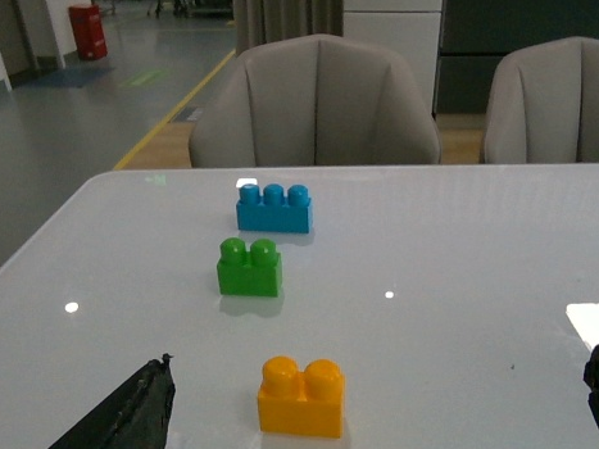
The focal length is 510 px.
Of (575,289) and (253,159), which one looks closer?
(575,289)

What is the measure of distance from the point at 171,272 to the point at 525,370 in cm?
39.6

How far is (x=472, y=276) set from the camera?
578 mm

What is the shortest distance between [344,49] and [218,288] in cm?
66.1

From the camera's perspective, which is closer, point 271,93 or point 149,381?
point 149,381

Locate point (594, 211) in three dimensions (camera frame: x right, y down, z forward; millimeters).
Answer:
(427, -20, 722)

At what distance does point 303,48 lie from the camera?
106.4 centimetres

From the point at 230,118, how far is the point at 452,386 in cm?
73.7

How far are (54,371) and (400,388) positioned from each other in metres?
0.316

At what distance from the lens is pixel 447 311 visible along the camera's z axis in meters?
0.524

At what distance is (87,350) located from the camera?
0.496 m

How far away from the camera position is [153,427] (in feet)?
0.294

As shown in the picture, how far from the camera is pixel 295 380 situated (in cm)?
37.2

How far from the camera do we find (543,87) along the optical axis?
1023 millimetres

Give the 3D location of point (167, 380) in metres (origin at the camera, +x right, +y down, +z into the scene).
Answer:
(-0.026, 0.030, 0.099)

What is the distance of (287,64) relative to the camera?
106.3 cm

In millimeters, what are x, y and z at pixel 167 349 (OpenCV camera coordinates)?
(-126, 120, 490)

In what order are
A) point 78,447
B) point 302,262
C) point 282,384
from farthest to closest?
point 302,262 > point 282,384 > point 78,447

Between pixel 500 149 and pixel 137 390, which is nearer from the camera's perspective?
pixel 137 390

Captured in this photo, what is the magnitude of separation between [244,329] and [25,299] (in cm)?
25.9

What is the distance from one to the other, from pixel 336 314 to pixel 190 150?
591 mm

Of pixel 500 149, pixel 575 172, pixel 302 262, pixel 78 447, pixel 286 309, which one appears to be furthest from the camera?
pixel 500 149

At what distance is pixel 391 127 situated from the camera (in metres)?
1.010
